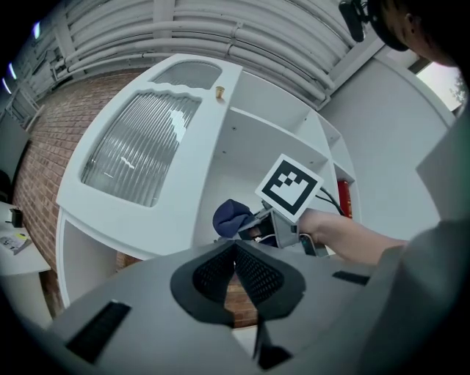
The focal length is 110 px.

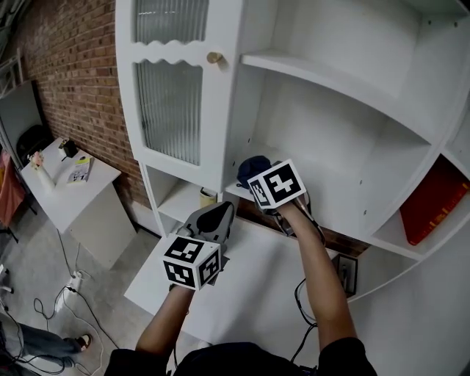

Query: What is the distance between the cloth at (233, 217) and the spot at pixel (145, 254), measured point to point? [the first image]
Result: About 14.5 centimeters apart.
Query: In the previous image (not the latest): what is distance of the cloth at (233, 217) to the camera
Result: I'd say 18.2 centimeters.
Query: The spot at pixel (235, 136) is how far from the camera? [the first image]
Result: Close to 32.7 centimeters.
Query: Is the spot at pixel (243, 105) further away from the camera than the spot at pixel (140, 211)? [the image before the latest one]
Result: Yes
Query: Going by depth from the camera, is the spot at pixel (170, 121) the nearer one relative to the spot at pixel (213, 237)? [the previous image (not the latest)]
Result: Yes
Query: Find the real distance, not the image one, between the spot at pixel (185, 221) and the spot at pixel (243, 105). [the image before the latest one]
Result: 60.0 centimeters or so.
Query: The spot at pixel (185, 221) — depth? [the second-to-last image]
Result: Roughly 13.4 centimeters.
